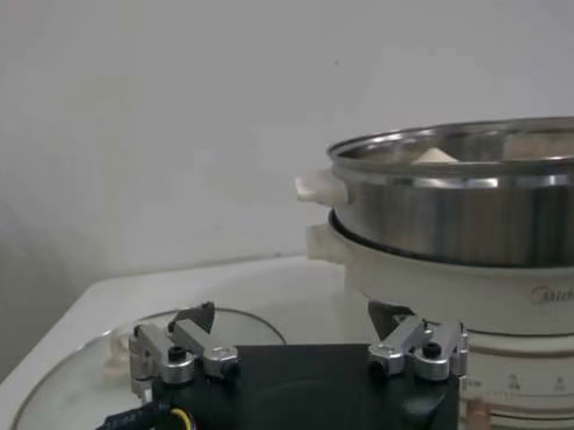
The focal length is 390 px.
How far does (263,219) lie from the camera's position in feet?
2.317

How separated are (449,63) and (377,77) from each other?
122 millimetres

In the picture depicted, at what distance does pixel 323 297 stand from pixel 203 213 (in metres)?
0.273

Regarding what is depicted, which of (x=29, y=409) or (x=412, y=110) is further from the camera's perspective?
(x=412, y=110)

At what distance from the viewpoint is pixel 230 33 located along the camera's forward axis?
2.009 ft

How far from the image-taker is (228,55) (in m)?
0.622

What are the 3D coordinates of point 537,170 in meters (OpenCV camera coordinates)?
(0.157, -0.028, 0.249)

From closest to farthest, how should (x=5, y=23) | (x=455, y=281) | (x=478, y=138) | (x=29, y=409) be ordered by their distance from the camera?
(x=455, y=281) < (x=29, y=409) < (x=478, y=138) < (x=5, y=23)

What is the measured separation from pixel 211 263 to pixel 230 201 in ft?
0.417

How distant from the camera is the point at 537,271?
0.260m

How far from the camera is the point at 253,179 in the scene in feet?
2.241

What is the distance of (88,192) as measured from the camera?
666 mm

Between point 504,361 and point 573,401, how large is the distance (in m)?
0.057

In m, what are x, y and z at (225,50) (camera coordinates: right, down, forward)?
(-0.100, -0.264, 0.619)

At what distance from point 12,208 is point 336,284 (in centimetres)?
58.2

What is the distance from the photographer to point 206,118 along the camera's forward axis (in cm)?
64.7

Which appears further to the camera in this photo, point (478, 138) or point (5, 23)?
point (5, 23)

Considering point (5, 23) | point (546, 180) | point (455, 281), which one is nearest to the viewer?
point (546, 180)

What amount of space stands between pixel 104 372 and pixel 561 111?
0.822 metres

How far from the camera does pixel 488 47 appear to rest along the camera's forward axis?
2.134 feet

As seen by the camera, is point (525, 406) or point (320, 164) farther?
point (320, 164)

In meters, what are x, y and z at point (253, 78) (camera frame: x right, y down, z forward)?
(-0.056, -0.223, 0.635)

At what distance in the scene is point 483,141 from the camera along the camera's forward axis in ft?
1.613
